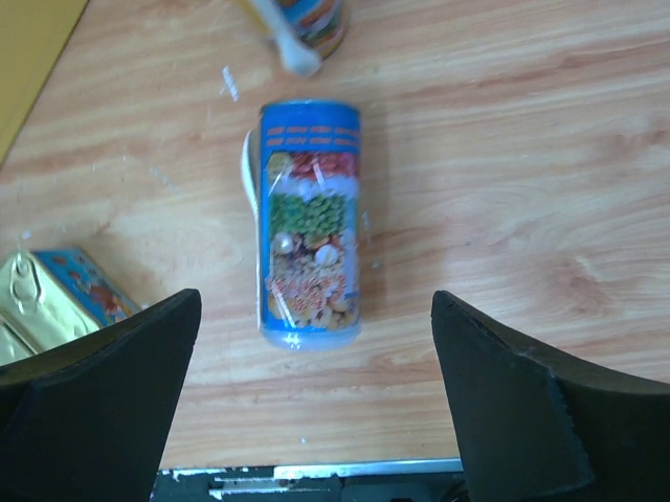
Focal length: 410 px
How long is the blue-labelled can @ (308,183), as best you can tell?
About 14.3 centimeters, I think.
What's the grasp width for the blue-labelled can @ (308,183)?
roughly 5.8 centimeters
From this vantage point, how far off is the blue-labelled can @ (308,183)?
23.2 centimeters from the camera.
